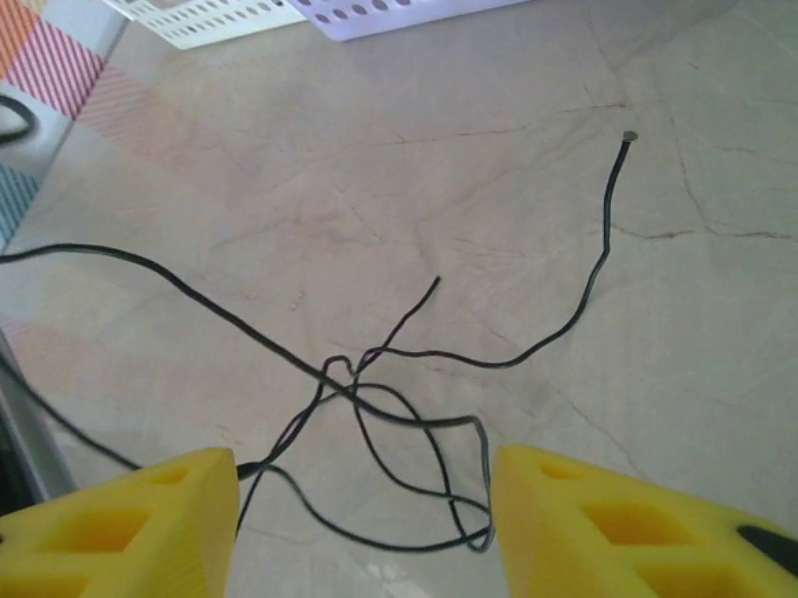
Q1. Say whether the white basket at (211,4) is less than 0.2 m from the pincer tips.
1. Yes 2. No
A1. 2

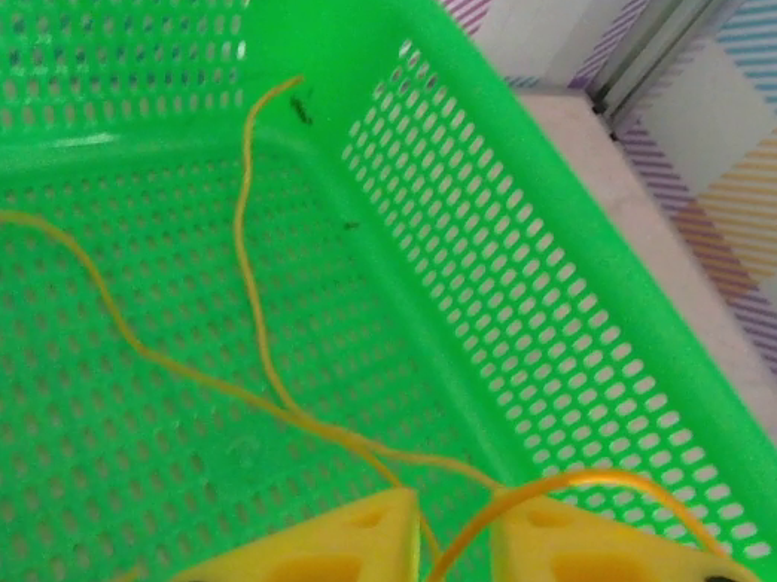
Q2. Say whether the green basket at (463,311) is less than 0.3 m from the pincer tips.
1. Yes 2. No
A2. 1

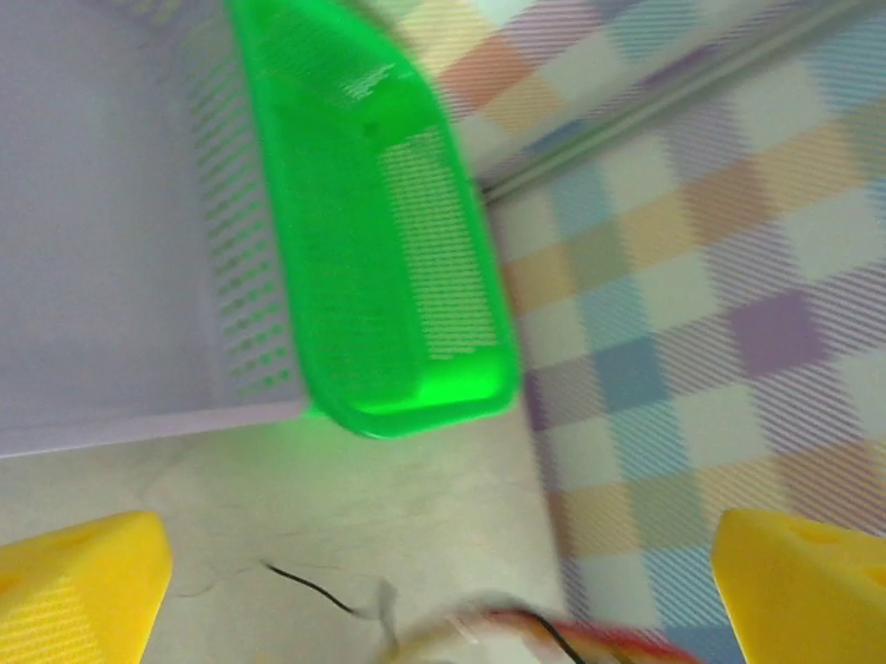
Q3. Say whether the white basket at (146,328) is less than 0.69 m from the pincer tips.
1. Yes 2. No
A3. 1

